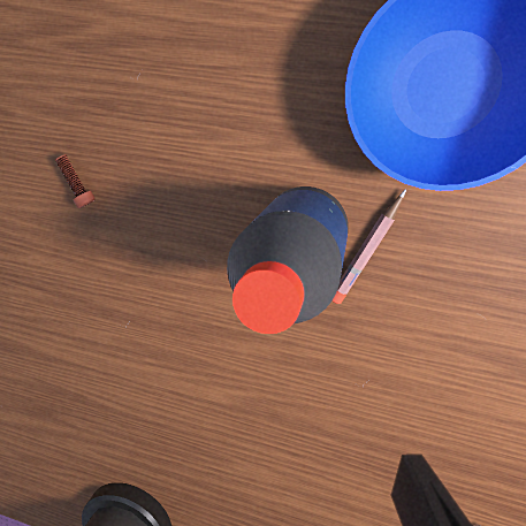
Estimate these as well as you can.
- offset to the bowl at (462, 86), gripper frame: Right by 16 cm, up by 5 cm, forward by 23 cm
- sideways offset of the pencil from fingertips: Right by 11 cm
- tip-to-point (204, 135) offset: Right by 1 cm, up by 1 cm, forward by 27 cm
